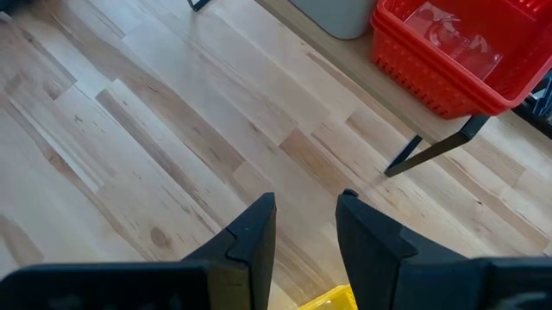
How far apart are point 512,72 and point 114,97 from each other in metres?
0.473

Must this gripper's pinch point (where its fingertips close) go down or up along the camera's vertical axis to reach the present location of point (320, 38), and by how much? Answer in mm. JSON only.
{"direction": "up", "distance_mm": 132}

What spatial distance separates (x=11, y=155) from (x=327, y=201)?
0.449 m

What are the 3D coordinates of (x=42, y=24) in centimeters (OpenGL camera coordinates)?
(-38.0, 20.9, -44.2)

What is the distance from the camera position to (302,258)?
0.363 m

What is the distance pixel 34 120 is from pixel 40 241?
175 mm

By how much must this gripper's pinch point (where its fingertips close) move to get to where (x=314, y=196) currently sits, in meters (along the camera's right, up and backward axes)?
(0.036, -0.038, -0.272)

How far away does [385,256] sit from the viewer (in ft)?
0.217

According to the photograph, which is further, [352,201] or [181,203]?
[181,203]

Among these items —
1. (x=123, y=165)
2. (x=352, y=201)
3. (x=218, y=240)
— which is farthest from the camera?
(x=123, y=165)

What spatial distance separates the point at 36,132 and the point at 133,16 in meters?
0.227

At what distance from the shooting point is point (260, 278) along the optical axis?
70 millimetres

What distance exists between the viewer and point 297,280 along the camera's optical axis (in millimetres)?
357

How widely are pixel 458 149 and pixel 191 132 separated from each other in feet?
1.257

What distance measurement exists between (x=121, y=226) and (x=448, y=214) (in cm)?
44.0

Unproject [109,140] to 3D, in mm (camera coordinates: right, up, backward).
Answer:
(-245, 21, -398)

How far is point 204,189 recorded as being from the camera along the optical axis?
1.256 ft

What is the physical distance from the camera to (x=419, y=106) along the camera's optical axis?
0.821ft

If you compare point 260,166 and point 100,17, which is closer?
point 260,166

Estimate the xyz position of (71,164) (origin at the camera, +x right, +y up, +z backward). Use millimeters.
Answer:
(-294, -12, -390)

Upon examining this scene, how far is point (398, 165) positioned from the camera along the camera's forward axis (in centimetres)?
33.7

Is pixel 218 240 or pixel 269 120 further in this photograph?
pixel 269 120

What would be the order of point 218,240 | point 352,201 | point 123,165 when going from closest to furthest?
point 218,240 → point 352,201 → point 123,165

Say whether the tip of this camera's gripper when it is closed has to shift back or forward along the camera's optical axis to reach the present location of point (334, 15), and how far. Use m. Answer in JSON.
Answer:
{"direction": "forward", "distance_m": 0.134}

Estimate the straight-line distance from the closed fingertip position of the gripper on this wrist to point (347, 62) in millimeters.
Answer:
195

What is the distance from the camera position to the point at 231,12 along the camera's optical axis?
44.8 centimetres

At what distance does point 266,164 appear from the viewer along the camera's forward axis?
0.391m
